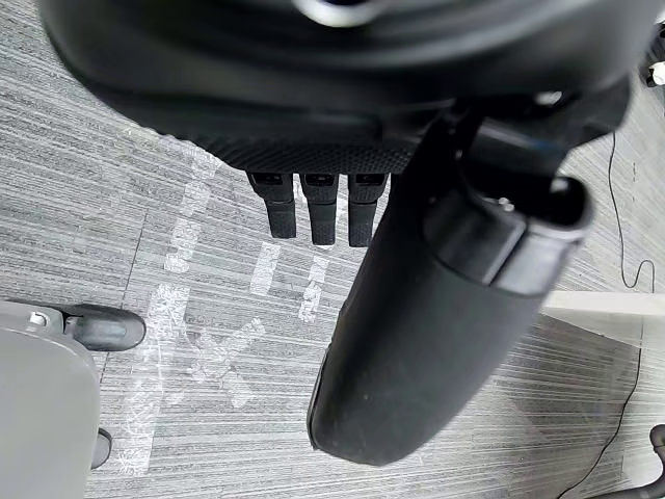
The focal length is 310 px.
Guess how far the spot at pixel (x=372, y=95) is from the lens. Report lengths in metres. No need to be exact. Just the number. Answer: 0.05
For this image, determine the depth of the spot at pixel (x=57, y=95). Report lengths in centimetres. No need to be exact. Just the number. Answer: 48
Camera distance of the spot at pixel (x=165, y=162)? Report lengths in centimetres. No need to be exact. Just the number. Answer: 56
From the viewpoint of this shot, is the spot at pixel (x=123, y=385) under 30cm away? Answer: No
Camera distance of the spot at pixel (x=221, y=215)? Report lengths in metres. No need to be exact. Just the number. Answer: 0.61
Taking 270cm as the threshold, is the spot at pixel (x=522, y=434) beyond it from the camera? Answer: No
